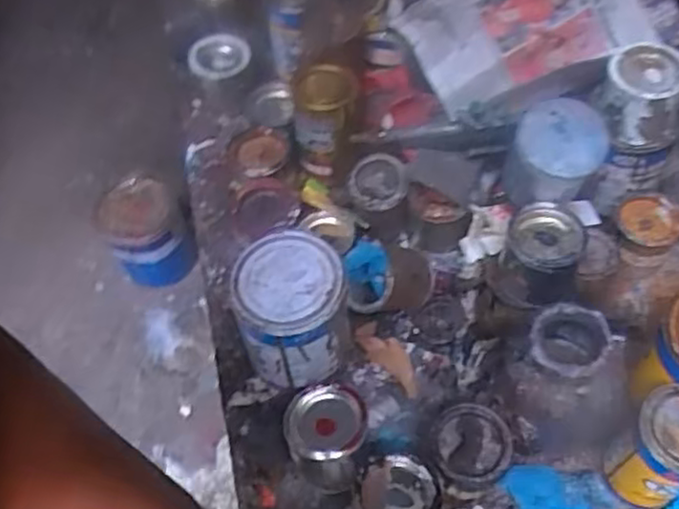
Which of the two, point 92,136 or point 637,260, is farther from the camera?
point 92,136

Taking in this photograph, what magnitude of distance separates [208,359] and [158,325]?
14.9cm

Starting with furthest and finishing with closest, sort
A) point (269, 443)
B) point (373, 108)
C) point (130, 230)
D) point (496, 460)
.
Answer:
point (130, 230)
point (373, 108)
point (269, 443)
point (496, 460)

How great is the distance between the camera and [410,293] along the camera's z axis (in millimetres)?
717

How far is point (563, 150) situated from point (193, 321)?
3.612 feet

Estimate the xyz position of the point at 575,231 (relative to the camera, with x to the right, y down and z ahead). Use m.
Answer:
(0.213, -0.021, 0.630)

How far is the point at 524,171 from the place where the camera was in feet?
1.986

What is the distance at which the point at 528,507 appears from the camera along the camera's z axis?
63.5 centimetres

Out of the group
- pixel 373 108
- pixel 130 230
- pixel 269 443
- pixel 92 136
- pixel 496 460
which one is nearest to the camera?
pixel 496 460

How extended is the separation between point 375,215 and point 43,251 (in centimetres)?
119.7

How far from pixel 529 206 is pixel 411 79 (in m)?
0.259

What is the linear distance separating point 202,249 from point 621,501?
50.3 cm

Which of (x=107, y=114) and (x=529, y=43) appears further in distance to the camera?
(x=107, y=114)

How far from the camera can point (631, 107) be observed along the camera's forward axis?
25.26 inches

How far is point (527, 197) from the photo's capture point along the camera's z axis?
2.095 feet

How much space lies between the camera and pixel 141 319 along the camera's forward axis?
1.559m

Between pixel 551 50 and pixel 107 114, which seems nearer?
pixel 551 50

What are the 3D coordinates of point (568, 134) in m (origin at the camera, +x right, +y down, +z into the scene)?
(0.196, -0.103, 0.594)

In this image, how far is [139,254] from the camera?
1475mm

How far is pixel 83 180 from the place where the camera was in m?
1.713

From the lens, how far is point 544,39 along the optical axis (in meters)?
0.735

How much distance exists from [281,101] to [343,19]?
11.9cm

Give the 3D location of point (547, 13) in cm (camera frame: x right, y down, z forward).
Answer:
(21.8, -25.2, 72.7)
